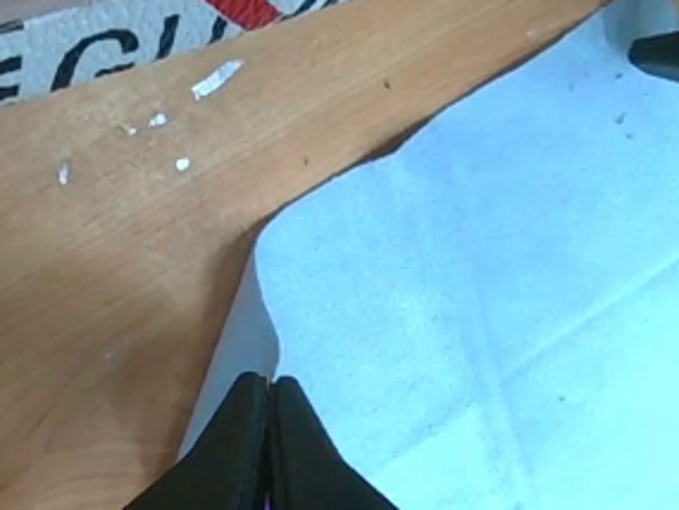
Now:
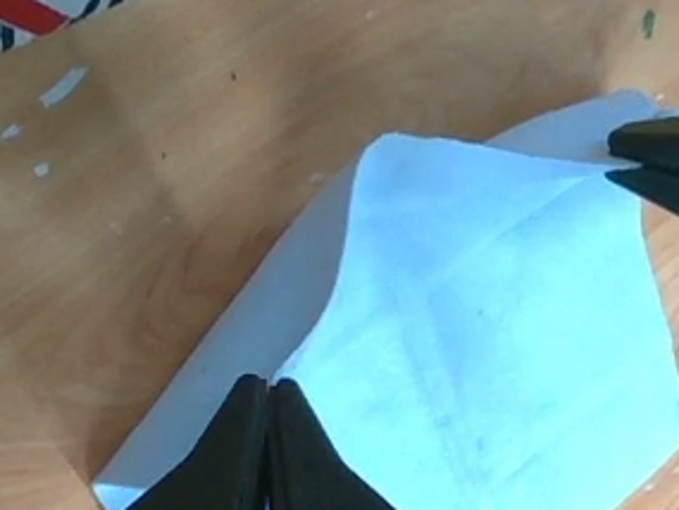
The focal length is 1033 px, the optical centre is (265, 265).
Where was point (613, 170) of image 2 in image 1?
moved
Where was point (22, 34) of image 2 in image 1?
[233, 27]
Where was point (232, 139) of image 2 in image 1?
[376, 150]
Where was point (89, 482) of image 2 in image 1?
hidden
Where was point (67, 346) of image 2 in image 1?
[184, 350]
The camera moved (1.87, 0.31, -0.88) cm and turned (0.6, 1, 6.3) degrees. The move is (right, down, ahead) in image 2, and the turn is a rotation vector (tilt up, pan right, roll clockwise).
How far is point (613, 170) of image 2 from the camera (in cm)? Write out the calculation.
In image 1: it moved, so can't triangulate
Depth by eye ≈ 18.2 cm
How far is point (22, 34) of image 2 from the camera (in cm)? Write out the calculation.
In image 1: (233, 27)
Lens distortion: small
Corrected for the turn = (233, 27) rotated by (-0.6, -1, -6.3) degrees = (190, 44)
Parallax in x = 190 − 22 = 168 px
Pixels from centre = 190 − 265 = -75 px
Depth = (focal length × move right − pixels from centre × move ahead) ÷ parallax = (1033 × 1.87 − (-75) × (-0.88)) ÷ 168 = (1931.71 − 66) ÷ 168 = 1865.71 ÷ 168 = 11.1 cm
